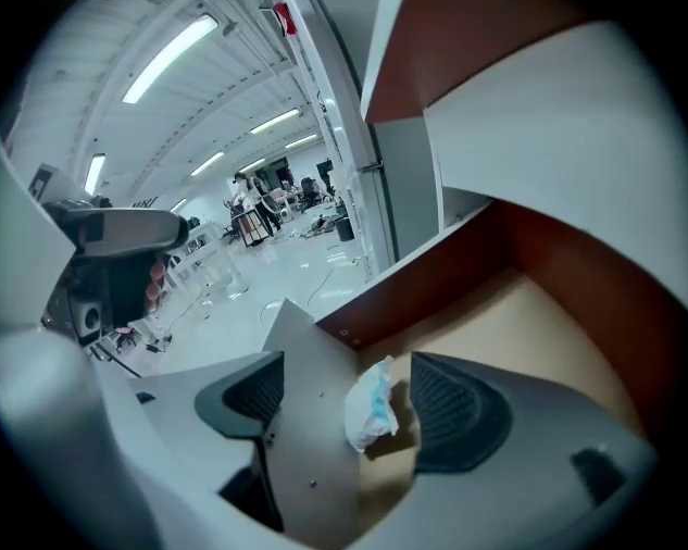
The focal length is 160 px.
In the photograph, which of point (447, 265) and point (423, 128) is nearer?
point (447, 265)

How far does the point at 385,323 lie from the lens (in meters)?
0.225

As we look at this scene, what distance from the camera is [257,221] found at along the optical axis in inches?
129.26

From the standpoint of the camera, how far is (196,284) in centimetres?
209.8

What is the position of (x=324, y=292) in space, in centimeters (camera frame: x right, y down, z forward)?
(-14.1, 13.0, 117.5)

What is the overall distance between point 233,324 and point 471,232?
1.545 m

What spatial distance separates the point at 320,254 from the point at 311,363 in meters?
1.636

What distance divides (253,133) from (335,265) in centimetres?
415.0

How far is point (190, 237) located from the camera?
3.806ft

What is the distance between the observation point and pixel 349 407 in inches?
6.41

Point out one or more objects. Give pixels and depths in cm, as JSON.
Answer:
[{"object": "open drawer", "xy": [430, 284], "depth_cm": 18.8}]

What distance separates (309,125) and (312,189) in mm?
1640

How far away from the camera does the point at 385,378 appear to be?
151 mm

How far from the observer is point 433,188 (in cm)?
31.8

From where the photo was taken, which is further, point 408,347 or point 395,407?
point 408,347

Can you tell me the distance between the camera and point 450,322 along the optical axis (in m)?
0.189

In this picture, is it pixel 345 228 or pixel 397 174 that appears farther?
pixel 345 228

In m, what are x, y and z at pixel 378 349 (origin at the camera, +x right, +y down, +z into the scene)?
(0.054, 0.115, 0.238)
